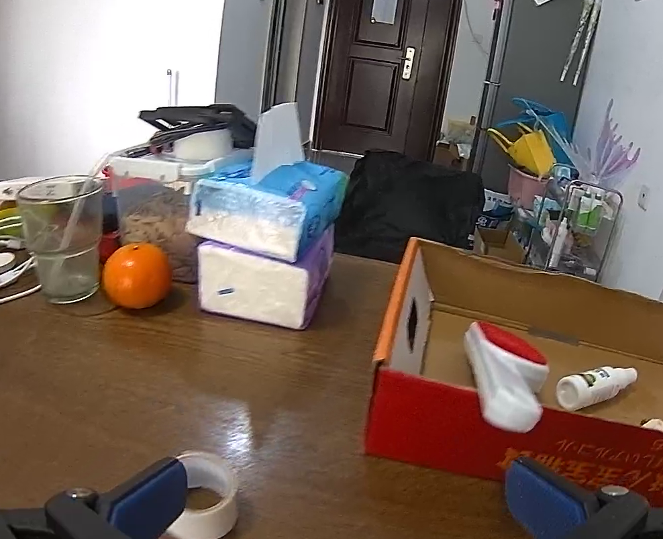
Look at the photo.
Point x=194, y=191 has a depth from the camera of 1.3ft.
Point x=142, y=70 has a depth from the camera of 8.1ft.
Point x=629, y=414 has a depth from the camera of 1.2ft.
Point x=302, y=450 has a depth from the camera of 1.0ft.
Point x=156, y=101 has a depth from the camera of 8.3ft.
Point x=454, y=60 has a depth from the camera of 13.4ft.
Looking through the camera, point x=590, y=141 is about 7.4ft away.
